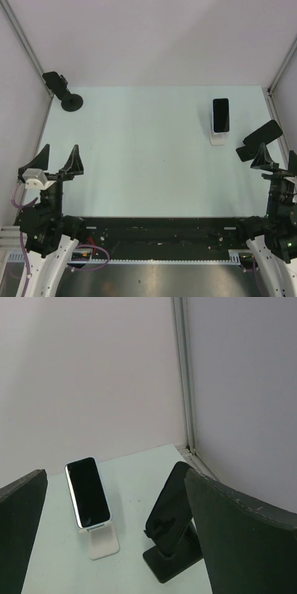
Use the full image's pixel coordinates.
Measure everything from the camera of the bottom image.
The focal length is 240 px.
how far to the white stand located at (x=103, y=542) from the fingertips 16.7 inches
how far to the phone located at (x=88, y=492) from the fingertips 14.5 inches
